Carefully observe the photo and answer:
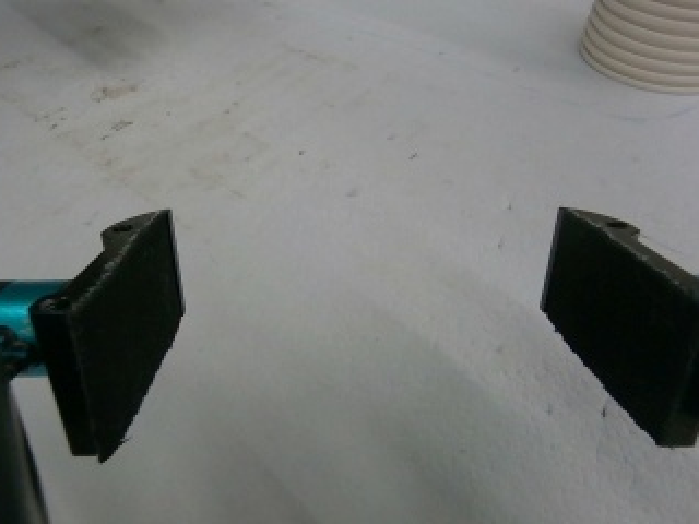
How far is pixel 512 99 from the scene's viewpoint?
0.214 m

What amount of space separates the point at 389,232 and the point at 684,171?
114 mm

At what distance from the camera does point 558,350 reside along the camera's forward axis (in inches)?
5.19

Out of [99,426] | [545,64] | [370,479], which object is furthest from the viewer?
[545,64]

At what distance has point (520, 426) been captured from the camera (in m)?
0.118

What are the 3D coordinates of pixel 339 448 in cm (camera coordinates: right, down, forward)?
(-0.2, 4.5, 11.4)

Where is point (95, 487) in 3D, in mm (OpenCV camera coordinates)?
(-59, 53, 107)

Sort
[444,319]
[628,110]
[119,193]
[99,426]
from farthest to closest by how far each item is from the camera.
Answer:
1. [628,110]
2. [119,193]
3. [444,319]
4. [99,426]

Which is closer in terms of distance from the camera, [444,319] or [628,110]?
[444,319]

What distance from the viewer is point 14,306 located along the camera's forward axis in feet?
0.238

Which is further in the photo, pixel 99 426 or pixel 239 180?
pixel 239 180

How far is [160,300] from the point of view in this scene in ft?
0.306

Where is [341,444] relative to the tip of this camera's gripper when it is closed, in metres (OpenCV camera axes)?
(-0.005, 0.038, 0.002)

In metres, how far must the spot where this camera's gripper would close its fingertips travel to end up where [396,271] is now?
0.039

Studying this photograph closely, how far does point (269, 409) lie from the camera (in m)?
0.120

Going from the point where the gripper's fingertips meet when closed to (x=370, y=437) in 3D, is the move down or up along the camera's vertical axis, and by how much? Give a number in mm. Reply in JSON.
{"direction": "down", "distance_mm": 36}

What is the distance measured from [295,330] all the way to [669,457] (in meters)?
0.096

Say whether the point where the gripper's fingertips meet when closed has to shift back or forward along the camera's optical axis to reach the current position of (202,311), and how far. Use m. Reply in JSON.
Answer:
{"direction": "forward", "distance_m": 0.027}

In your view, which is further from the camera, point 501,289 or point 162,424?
point 501,289

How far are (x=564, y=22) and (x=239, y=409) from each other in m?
0.265

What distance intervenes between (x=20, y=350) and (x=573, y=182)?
0.175m

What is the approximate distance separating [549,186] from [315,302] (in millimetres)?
97

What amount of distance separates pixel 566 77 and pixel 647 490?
18.4 centimetres

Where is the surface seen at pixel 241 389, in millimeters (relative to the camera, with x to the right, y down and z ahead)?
(-28, 34, 123)

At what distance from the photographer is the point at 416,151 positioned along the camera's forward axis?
0.190 meters

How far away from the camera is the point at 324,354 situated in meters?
0.130

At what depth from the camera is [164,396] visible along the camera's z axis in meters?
0.122
